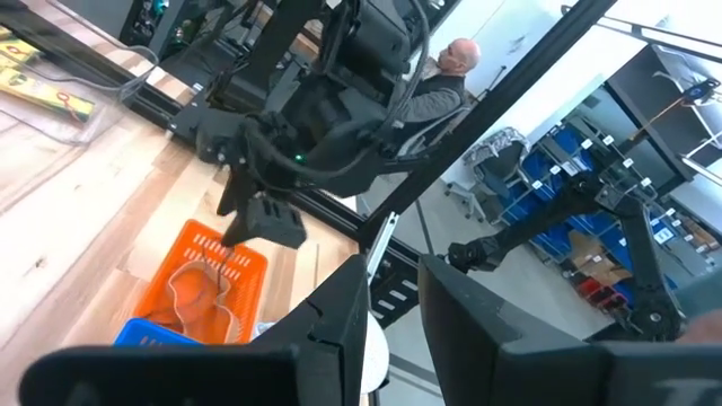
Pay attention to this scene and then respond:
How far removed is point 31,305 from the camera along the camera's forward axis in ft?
1.088

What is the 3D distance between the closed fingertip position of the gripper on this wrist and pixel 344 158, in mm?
199

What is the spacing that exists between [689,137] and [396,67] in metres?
5.603

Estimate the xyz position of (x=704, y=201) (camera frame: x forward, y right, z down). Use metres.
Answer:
(4.224, 3.984, -0.061)

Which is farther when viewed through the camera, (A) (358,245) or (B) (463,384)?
(A) (358,245)

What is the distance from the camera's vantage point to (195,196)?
564 mm

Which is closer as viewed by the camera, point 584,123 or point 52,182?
point 52,182

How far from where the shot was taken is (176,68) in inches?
84.38

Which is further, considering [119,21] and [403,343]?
[119,21]

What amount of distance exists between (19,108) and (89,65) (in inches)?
6.50

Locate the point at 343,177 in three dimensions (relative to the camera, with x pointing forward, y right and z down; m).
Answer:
(0.307, -0.017, -0.024)

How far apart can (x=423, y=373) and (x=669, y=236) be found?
4256 millimetres

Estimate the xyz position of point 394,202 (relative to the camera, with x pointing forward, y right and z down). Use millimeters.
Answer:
(728, 61, -8)

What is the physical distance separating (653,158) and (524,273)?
2.202 metres

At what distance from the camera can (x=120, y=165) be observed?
20.05 inches

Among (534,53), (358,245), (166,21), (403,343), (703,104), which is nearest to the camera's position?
(534,53)

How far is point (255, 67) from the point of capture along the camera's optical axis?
58.6 centimetres

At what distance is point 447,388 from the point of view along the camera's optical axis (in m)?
0.080

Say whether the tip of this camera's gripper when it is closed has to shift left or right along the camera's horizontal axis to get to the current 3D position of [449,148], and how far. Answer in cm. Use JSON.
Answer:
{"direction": "right", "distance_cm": 14.6}

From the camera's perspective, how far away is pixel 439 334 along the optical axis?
8.4cm

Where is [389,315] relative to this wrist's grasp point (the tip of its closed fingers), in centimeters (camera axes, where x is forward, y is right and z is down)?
(77.3, 5.4, 24.3)

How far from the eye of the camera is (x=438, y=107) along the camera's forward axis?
207.6 cm

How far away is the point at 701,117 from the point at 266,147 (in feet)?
18.757

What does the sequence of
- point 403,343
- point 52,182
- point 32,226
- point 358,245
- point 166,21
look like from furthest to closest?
point 403,343, point 166,21, point 358,245, point 52,182, point 32,226

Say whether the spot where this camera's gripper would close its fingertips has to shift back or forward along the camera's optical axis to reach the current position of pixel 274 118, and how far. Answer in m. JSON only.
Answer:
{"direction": "forward", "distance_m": 0.246}

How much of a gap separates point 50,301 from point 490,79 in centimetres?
493.9

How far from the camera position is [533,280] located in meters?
4.215
